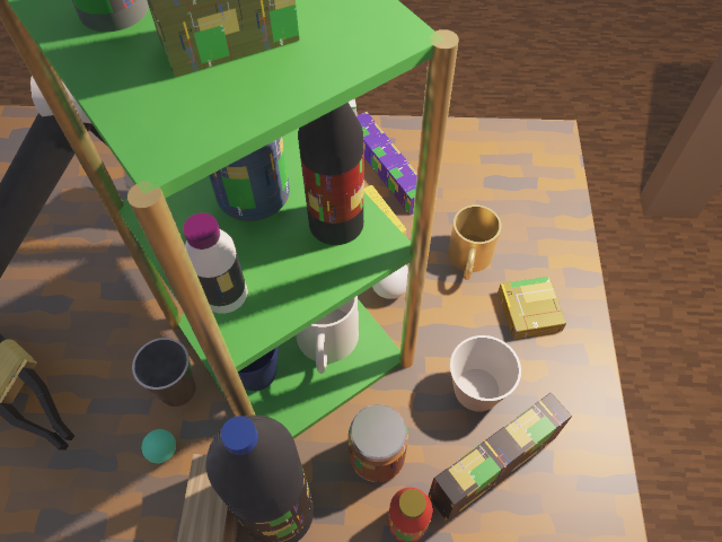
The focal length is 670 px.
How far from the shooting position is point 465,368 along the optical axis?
93.1 centimetres

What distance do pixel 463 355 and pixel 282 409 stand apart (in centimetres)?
25.4

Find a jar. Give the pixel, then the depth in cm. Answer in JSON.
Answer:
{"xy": [378, 443], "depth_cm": 78.7}

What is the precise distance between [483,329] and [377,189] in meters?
0.301

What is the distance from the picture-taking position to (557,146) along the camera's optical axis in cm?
116.0

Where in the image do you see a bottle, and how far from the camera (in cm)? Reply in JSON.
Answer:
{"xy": [410, 514], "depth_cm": 74.2}

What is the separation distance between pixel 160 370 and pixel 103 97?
54.3cm

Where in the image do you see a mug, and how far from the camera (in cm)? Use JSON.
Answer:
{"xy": [474, 229], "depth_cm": 104.6}

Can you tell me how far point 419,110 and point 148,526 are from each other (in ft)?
6.336

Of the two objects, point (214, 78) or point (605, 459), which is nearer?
point (214, 78)

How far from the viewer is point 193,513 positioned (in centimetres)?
77.2

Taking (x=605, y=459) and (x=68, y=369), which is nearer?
(x=605, y=459)

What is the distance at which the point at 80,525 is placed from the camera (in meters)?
0.838

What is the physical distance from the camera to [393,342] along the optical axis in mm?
953

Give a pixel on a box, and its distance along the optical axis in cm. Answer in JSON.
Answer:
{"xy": [388, 163], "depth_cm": 108.6}

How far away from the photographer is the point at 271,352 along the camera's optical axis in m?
0.918

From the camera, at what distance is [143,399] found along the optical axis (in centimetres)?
92.5

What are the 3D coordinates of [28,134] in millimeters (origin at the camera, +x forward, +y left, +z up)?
(771, 383, 157)

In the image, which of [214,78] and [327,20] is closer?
[214,78]

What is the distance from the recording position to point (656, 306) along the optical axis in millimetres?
2030

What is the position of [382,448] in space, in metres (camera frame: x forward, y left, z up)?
(0.783, -0.026, -0.208)
